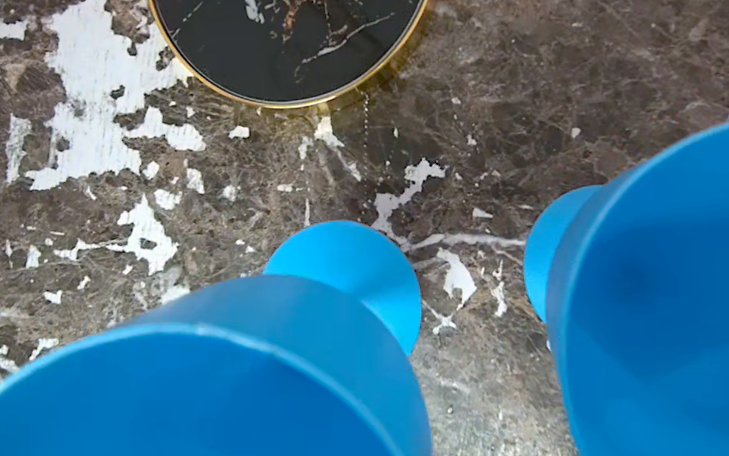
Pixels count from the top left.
Question: Which lies at a shorter distance from the camera: the spot at (44,162) or the spot at (693,76)?
Answer: The spot at (693,76).

Question: Give the depth of the spot at (488,360) relative to the camera.
Answer: 10.4 inches.

Question: checking depth order, the spot at (112,131) or the spot at (307,242) nearer the camera?
Answer: The spot at (307,242).

Question: How far back from the lens is the spot at (483,299)?
Answer: 10.4 inches.

